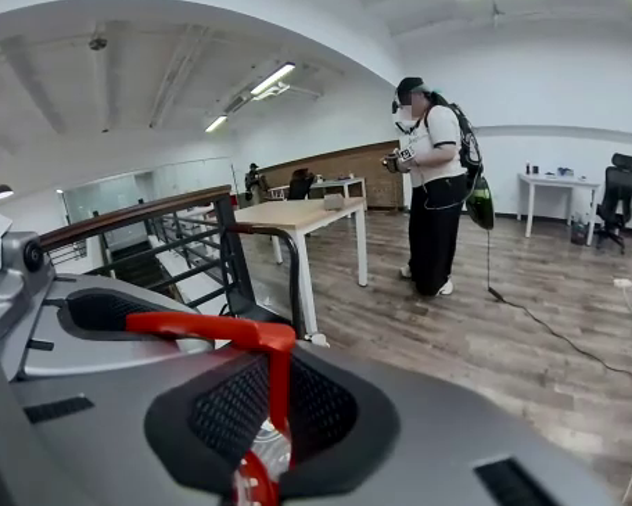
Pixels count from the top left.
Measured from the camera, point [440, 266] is 145 cm away.
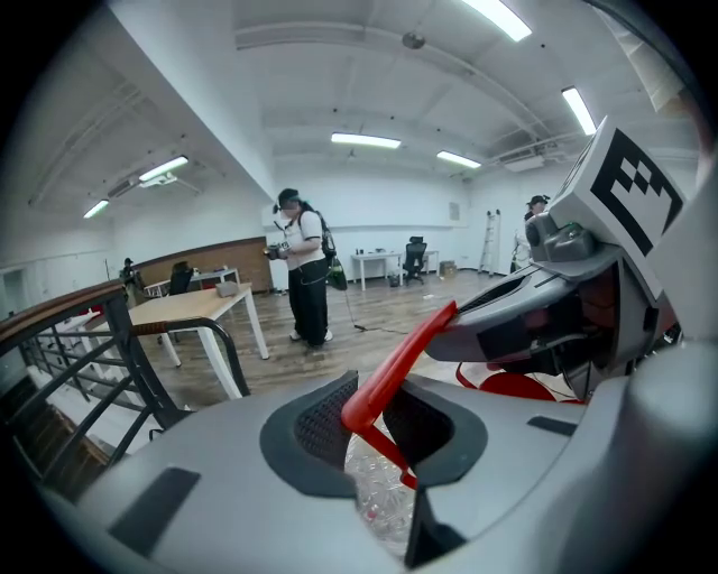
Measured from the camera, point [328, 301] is 316 cm away.
